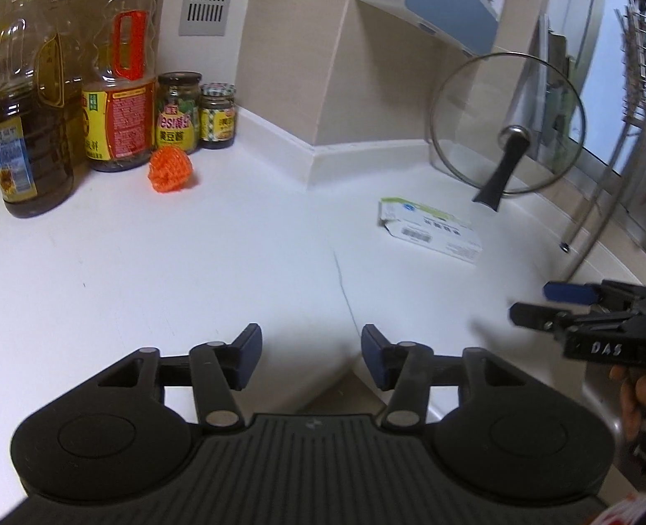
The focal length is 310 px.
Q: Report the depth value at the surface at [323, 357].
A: 22.6 cm.
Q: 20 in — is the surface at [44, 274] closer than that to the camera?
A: Yes.
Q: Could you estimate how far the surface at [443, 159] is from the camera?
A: 57.9 cm.
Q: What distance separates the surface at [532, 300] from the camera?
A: 34.7 cm.
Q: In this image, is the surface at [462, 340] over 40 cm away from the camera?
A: No.
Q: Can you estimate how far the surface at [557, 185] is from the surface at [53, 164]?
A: 88.9 cm.
